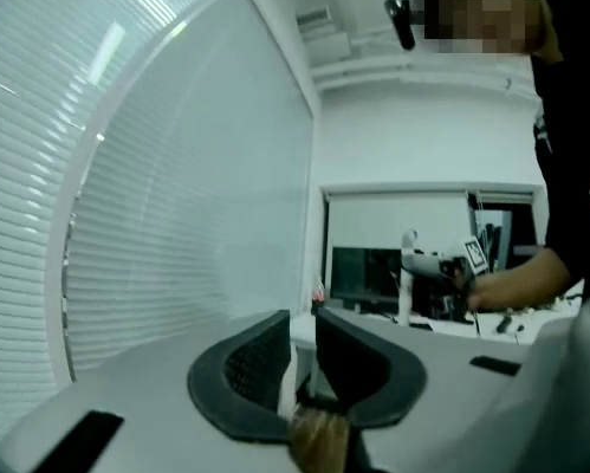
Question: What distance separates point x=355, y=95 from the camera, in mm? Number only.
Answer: 1497

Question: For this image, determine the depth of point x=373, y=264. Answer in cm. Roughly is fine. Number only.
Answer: 109

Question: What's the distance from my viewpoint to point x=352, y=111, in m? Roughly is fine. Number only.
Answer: 1.47

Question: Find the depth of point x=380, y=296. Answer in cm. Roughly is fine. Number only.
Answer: 105

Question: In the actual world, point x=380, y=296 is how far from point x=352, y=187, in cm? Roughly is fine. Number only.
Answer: 88

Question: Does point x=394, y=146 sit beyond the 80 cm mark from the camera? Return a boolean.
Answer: true

